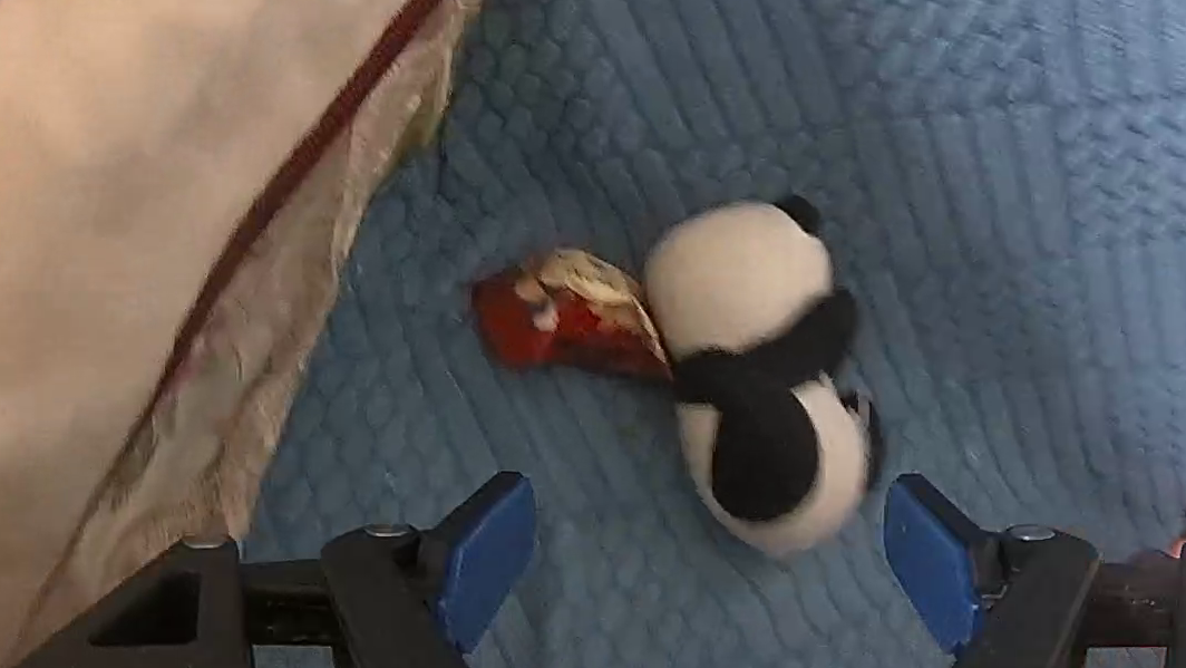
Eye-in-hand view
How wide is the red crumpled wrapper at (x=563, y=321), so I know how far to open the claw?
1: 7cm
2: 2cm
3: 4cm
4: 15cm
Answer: 3
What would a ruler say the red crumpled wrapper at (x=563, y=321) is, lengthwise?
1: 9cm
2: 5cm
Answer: 2
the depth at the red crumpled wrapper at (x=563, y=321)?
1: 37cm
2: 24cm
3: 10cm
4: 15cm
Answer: 2
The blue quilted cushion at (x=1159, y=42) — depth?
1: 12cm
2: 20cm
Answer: 2
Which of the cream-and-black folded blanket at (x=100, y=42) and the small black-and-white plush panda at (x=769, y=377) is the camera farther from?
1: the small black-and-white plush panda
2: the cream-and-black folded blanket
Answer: 1
